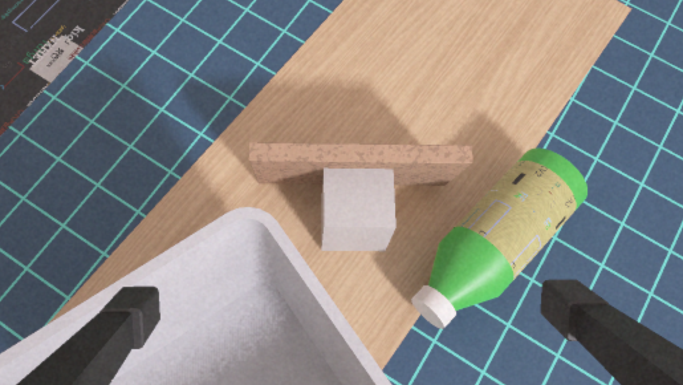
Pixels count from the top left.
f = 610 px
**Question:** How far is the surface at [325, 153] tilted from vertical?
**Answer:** 78 deg

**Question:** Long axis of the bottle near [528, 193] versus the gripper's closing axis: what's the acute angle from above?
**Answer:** 44 deg

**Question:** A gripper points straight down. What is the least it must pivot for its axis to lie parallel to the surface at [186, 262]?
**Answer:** 0 deg

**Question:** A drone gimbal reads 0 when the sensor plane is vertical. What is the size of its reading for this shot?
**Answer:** 68 deg

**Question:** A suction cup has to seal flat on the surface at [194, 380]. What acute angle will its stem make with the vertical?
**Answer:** 0 deg

